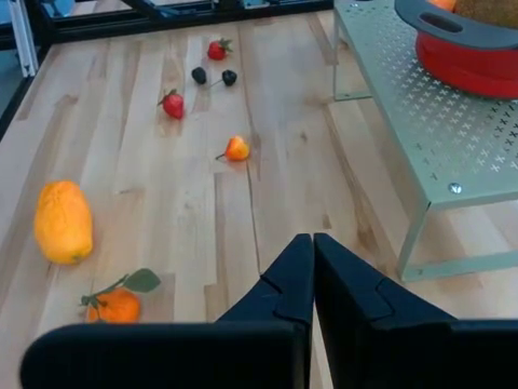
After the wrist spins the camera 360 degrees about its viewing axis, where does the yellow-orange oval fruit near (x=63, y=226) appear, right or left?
left
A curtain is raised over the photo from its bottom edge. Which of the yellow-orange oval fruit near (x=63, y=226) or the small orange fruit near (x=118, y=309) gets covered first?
the small orange fruit
